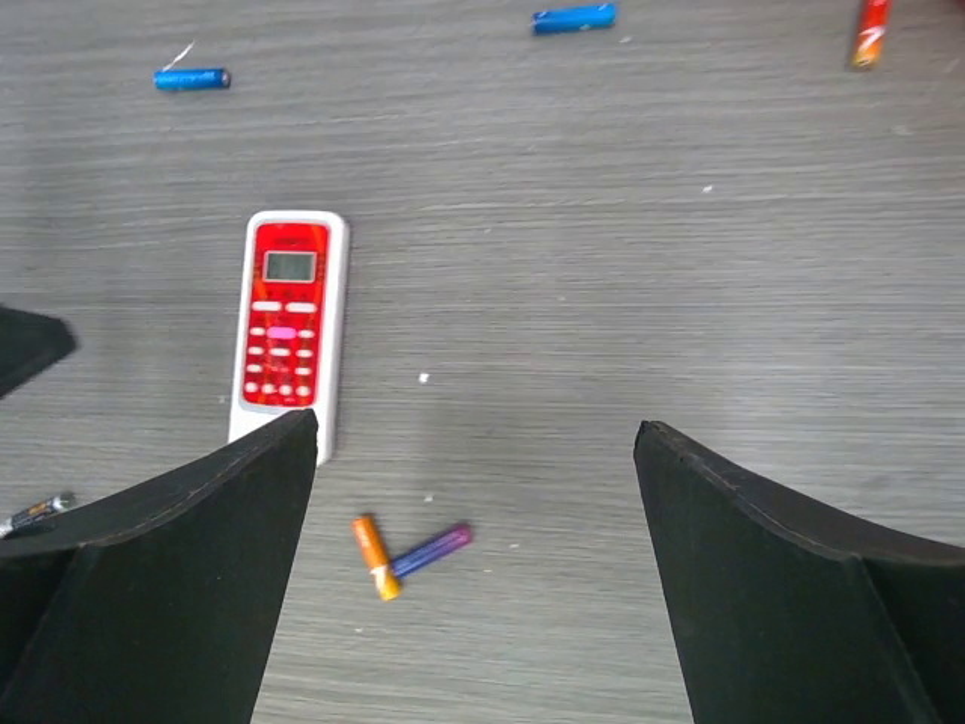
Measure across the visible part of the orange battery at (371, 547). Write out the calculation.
Actual size ≈ 4.3 cm
Endpoints: (359, 517), (393, 598)
Size in pixels = √((393 - 359)² + (598 - 517)²) = 88 px
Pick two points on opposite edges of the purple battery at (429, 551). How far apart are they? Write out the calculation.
Actual size ≈ 4.4 cm
Endpoints: (394, 570), (471, 530)
Size in pixels = √((471 - 394)² + (570 - 530)²) = 87 px
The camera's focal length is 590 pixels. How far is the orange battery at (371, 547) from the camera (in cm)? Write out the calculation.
Depth = focal length × actual size / size in pixels = 590 × 4.3 / 88 = 28.8 cm
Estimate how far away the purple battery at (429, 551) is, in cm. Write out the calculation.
Depth = focal length × actual size / size in pixels = 590 × 4.4 / 87 = 29.8 cm
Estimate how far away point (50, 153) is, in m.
0.348
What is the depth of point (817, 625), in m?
0.070
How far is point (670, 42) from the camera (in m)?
0.302
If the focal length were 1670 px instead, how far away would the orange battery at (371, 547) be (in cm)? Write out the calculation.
Depth = focal length × actual size / size in pixels = 1670 × 4.3 / 88 = 81.6 cm
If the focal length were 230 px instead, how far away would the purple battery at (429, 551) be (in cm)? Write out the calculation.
Depth = focal length × actual size / size in pixels = 230 × 4.4 / 87 = 11.6 cm
